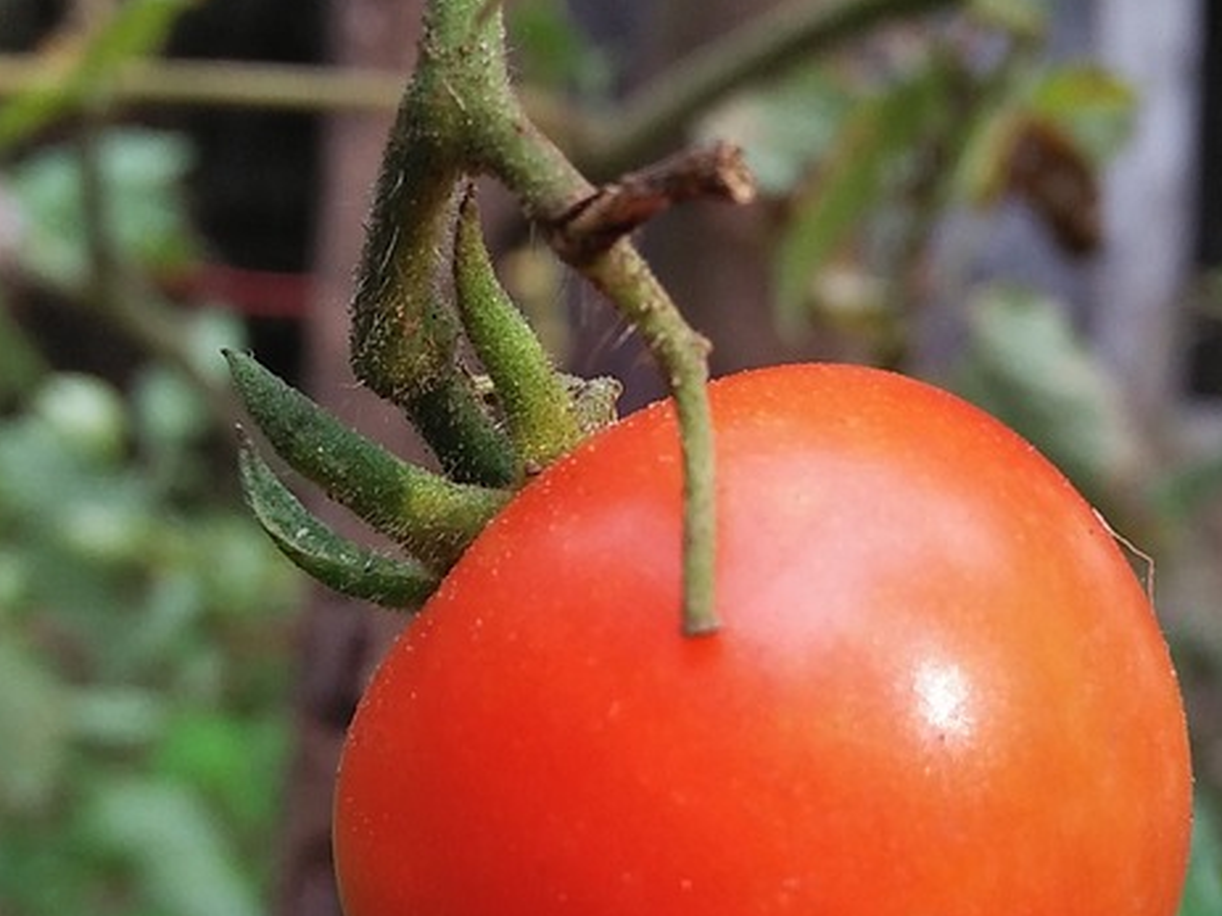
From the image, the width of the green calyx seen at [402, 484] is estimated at 15 millimetres.
